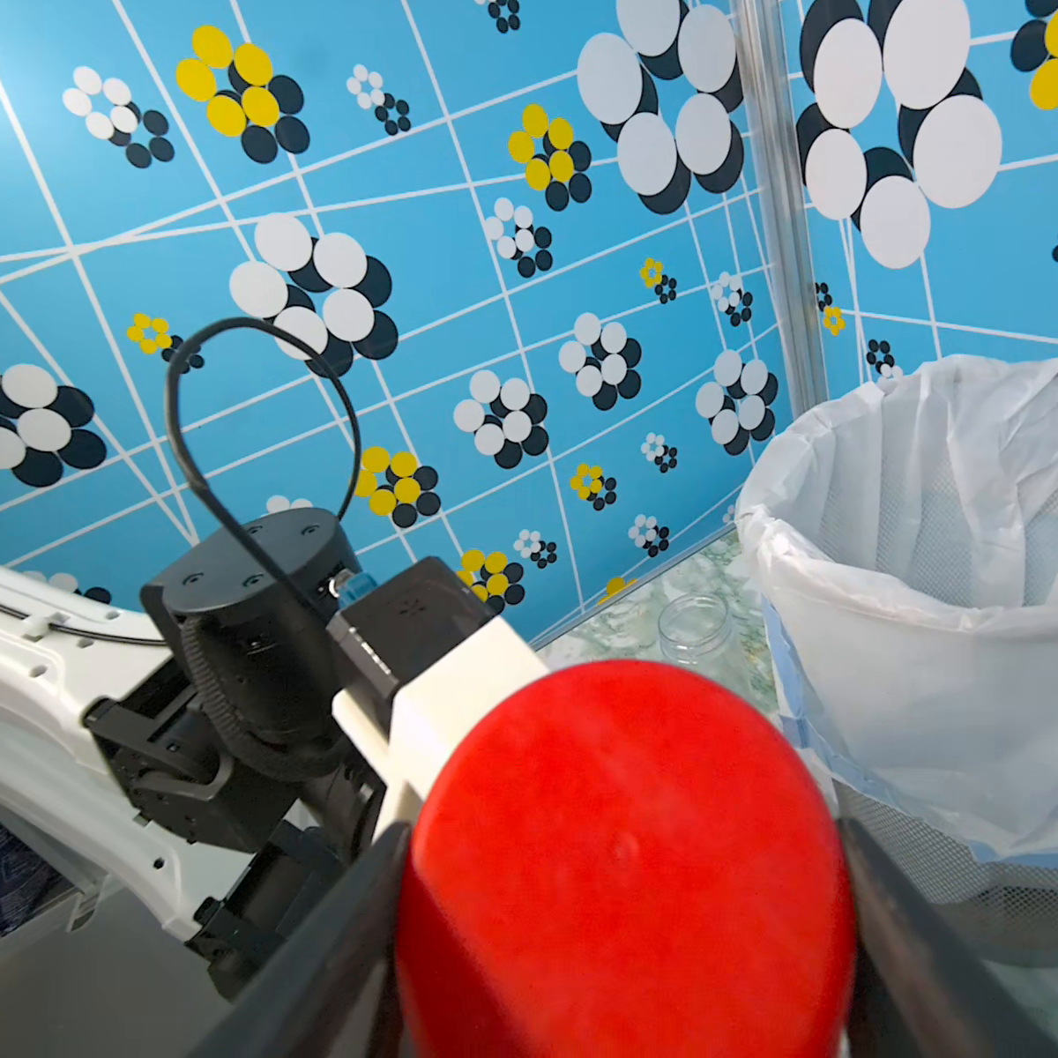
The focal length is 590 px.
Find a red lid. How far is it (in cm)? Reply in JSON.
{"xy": [627, 897], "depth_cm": 7.5}
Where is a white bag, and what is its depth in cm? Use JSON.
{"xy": [1050, 553], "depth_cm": 38.6}
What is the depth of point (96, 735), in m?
0.237
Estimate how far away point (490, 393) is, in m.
0.667
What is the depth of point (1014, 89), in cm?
50.2
